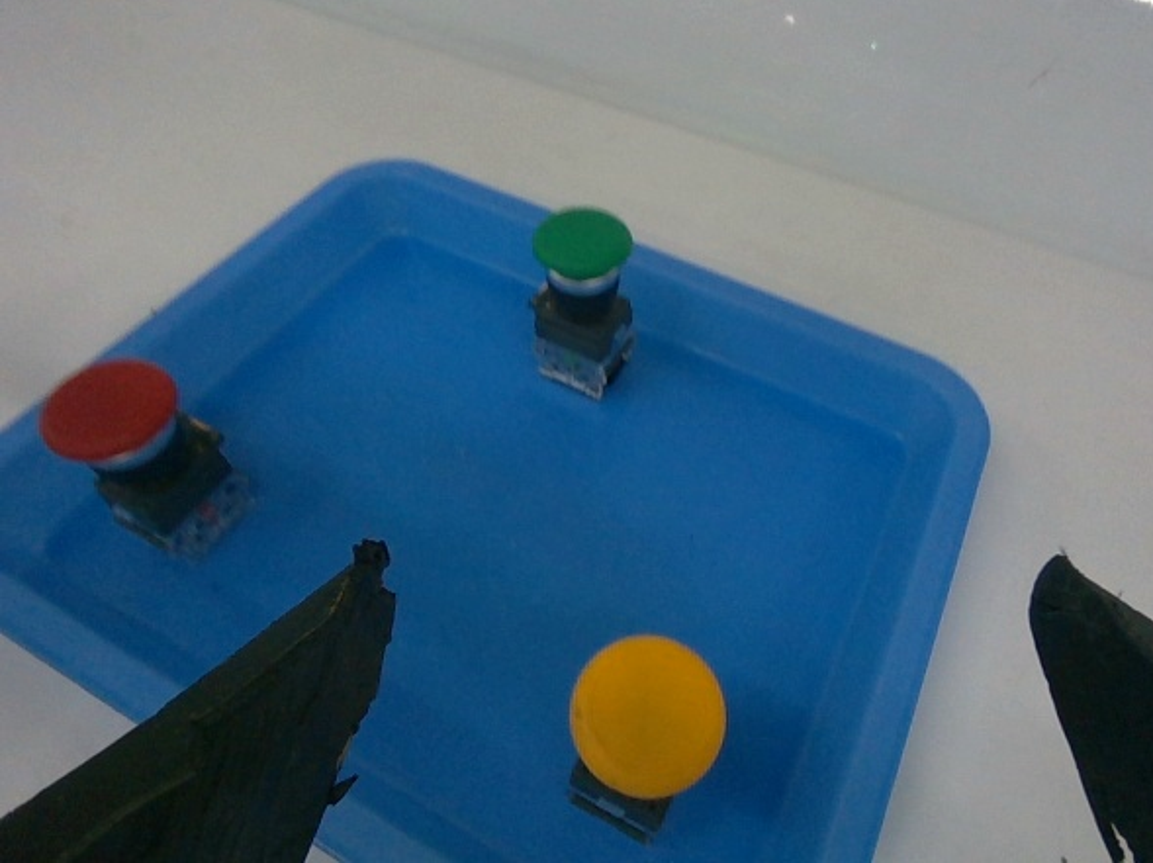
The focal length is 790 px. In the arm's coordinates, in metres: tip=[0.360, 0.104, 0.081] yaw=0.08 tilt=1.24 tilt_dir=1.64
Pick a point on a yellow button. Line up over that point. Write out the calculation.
Yellow button: pixel (646, 717)
Spot straight below the gripper: (660, 809)
Gap right in the image ≈ -0.003 m
Gap up in the image ≈ 0.019 m
Image right, in the arm's axes = (cos(yaw), sin(yaw)) = (cos(0.08), sin(0.08)) = (0.997, 0.080)
Image up, in the arm's axes = (-sin(yaw), cos(yaw)) = (-0.080, 0.997)
Move = gap right × image right + gap up × image up = -0.003 × (0.997, 0.080) + 0.019 × (-0.080, 0.997) = (-0.005, 0.019) m
New position = tip + move = (0.360, 0.104) + (-0.005, 0.019) = (0.355, 0.123) m
Length of the move = √((-0.005)² + 0.019²) = 0.01965 m
Lined up before the move (within 0.02 m)? 0.01965 < 0.02, so yes
